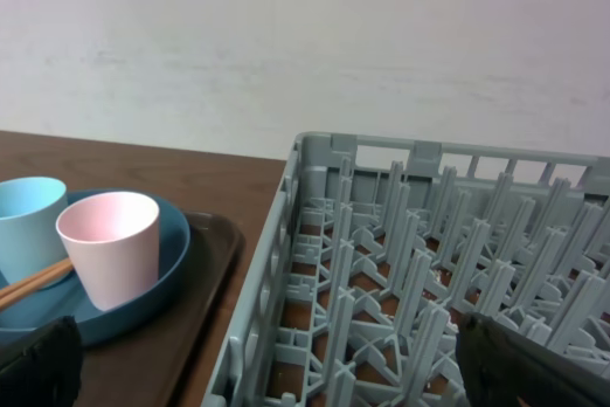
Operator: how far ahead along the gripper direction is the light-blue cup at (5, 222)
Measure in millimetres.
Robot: 182
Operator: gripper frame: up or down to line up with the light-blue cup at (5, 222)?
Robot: down
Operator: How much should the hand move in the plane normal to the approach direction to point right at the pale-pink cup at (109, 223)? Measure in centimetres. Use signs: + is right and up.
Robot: (-13.1, -7.5)
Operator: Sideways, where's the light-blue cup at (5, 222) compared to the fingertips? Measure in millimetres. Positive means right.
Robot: -195
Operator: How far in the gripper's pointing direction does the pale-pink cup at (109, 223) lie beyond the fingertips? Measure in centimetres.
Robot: 21.7
